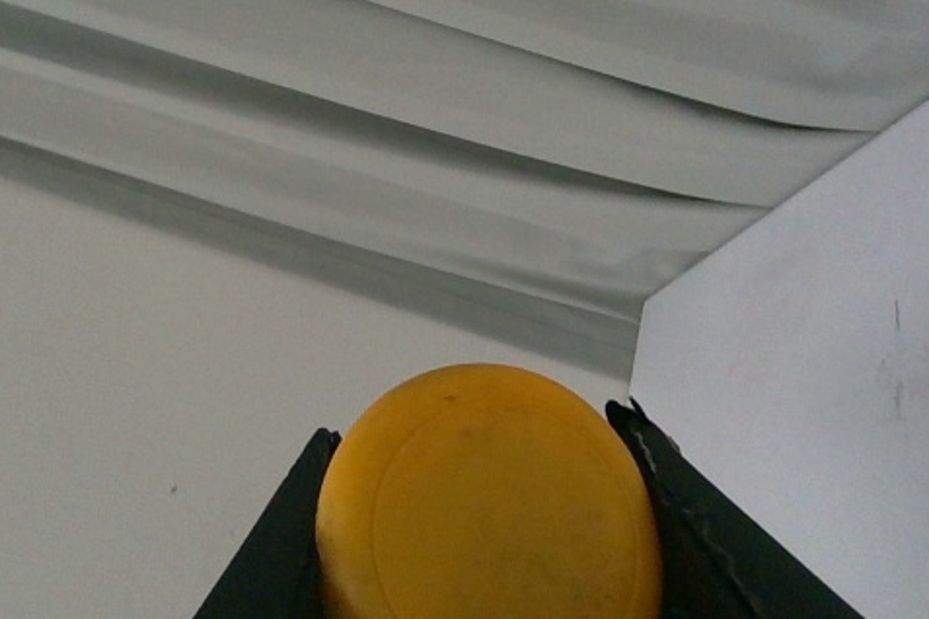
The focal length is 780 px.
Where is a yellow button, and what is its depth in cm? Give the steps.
Location: (489, 553)
Endpoints: (318, 544), (657, 544)
Apparent size = 657 - 318 = 339 px
Actual size ≈ 3.5 cm
Depth = focal length * actual size / apparent size = 780 * 3.5 / 339 = 8.1 cm
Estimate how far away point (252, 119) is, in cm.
62.5
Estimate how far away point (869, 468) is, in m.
0.437
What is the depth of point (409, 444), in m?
0.079
